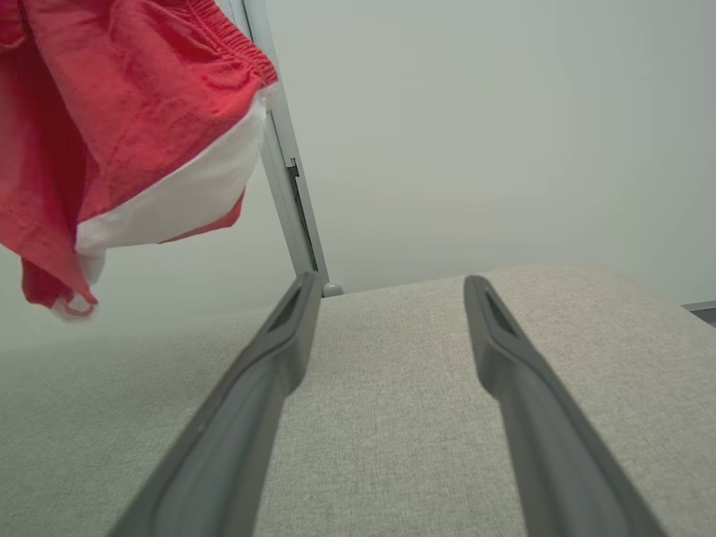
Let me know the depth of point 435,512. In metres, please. 0.198 m from the camera.
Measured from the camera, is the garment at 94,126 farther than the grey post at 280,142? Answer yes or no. No.
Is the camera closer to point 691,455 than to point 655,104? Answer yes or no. Yes.
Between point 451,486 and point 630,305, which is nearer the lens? Point 451,486 is closer to the camera.
